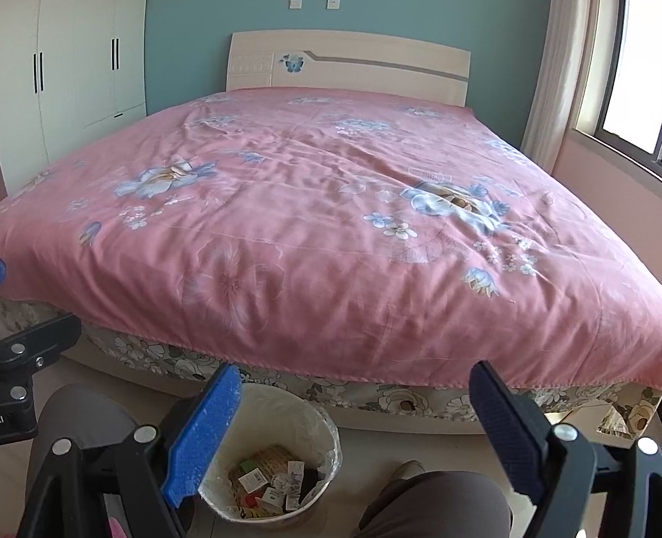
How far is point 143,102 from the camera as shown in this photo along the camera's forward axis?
2296 mm

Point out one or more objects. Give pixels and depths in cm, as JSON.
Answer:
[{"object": "pale floor", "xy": [373, 452], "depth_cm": 70.6}, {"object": "bed", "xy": [303, 231], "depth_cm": 45.4}]

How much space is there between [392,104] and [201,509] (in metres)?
2.037

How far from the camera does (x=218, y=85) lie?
223.4cm

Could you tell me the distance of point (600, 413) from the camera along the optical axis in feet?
1.872

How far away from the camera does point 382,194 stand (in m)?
0.575

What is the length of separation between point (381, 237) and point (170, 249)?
0.991ft

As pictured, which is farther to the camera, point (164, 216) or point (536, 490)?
point (164, 216)

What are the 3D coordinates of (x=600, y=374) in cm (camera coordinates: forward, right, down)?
(39.0, 45.5, 17.7)

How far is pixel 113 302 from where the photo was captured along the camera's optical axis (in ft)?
1.429

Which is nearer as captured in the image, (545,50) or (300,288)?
(300,288)

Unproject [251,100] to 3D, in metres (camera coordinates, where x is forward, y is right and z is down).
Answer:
(1.680, -0.477, -0.983)

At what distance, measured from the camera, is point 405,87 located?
2035 millimetres

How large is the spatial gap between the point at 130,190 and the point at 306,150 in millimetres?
442

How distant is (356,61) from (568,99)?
1.470 meters

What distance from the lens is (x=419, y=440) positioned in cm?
73.3

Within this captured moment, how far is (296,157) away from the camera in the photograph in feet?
2.474
